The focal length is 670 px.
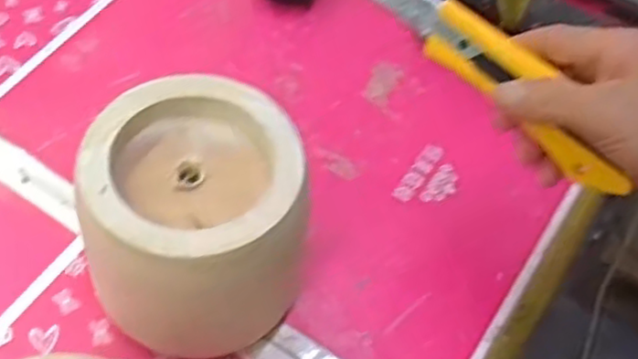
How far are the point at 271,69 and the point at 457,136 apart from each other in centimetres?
16.0

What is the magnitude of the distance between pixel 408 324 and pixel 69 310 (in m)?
0.23

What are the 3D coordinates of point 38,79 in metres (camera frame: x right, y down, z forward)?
(-0.235, -0.086, 0.546)

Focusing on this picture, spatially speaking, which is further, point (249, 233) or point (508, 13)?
point (508, 13)

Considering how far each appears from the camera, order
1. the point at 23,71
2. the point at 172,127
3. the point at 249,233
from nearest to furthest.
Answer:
the point at 249,233 < the point at 172,127 < the point at 23,71

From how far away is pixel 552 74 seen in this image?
388mm

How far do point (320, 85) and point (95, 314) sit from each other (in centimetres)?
27.2

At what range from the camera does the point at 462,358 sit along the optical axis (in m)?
0.46

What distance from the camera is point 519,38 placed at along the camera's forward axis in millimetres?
402

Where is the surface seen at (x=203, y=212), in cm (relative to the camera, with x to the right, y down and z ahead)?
(-6.3, 1.8, 36.1)

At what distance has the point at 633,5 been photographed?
25.30 inches

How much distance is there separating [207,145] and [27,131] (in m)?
0.21

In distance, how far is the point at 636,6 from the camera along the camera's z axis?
0.64 metres

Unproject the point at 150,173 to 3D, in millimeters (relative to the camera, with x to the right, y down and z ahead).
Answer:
(-94, -4, 369)

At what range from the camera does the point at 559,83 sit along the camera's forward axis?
37.7 cm

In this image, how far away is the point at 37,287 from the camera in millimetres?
435

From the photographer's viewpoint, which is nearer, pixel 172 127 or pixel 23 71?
pixel 172 127

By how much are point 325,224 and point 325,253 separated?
0.086 ft

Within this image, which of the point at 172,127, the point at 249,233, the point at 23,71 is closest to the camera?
the point at 249,233

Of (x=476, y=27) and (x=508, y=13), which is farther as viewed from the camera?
(x=508, y=13)

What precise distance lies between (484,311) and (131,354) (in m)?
0.24

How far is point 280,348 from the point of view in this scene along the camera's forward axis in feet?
1.44

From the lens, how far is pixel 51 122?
518 millimetres
